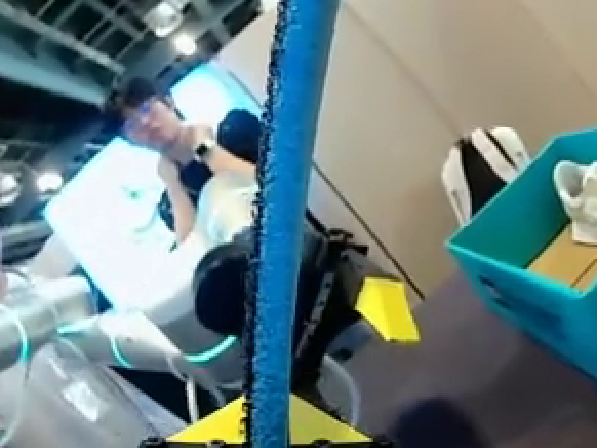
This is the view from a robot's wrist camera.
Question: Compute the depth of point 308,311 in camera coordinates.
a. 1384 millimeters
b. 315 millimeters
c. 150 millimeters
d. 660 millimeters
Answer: b

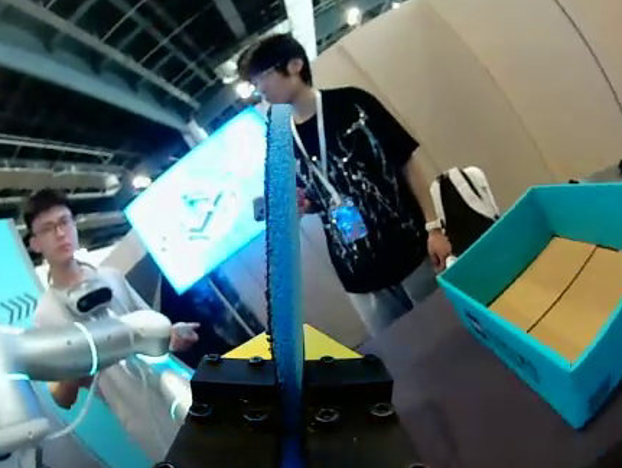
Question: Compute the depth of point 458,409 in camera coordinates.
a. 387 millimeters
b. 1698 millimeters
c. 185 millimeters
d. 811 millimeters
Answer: a

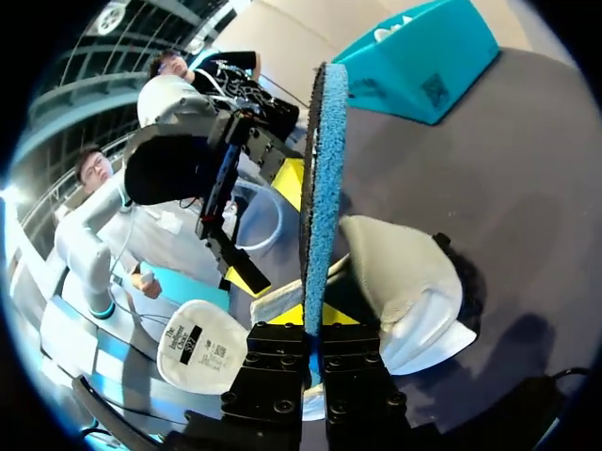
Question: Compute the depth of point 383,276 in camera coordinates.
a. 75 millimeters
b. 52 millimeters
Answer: a

